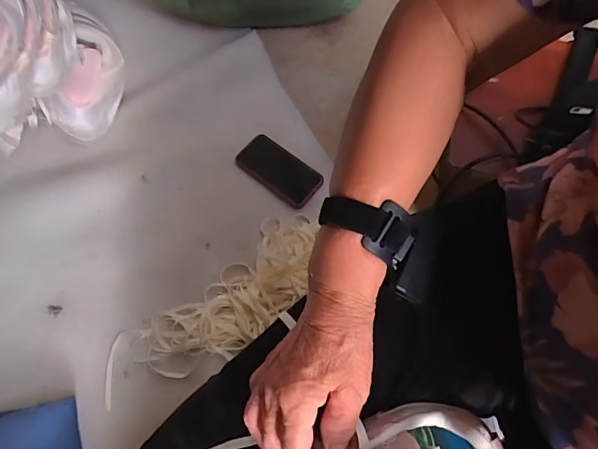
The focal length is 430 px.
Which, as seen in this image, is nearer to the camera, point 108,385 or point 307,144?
point 108,385

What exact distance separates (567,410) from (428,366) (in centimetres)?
9.3

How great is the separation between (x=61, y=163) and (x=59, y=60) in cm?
19.6

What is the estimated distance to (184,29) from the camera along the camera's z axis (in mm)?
979

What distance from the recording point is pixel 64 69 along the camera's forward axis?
74.6 cm

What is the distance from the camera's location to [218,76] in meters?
0.876

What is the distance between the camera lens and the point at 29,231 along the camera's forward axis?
774 millimetres

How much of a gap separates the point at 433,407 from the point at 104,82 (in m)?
0.921

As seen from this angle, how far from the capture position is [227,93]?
0.888 m

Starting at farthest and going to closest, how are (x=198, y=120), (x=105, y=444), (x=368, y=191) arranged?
(x=198, y=120) → (x=105, y=444) → (x=368, y=191)

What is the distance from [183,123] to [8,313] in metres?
0.476

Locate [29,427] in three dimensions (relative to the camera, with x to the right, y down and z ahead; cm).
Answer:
(-38.2, 28.8, 61.1)

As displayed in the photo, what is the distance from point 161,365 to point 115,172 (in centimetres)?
38.2

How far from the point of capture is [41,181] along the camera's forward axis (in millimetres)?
818

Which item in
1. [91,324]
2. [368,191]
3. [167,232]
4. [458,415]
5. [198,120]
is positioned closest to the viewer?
[368,191]

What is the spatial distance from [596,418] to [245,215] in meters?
0.637

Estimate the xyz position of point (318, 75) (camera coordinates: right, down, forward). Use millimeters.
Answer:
(43, -337, 965)

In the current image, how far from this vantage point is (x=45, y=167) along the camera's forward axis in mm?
836

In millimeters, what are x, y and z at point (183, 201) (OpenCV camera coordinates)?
(-223, -44, 825)

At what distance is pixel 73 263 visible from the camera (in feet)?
2.512

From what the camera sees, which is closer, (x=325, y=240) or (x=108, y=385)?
(x=325, y=240)

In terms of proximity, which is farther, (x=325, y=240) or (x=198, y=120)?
(x=198, y=120)

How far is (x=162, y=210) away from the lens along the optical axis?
814 millimetres
